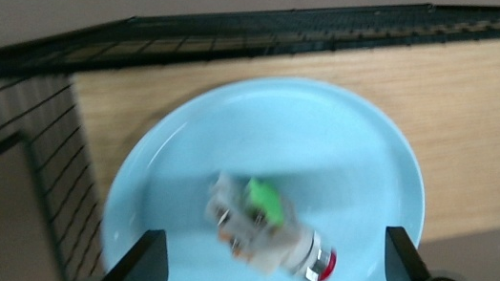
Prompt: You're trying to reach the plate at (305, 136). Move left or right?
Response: right

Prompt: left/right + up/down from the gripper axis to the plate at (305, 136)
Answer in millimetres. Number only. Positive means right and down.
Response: (13, -35)

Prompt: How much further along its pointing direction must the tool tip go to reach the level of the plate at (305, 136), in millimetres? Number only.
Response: 54

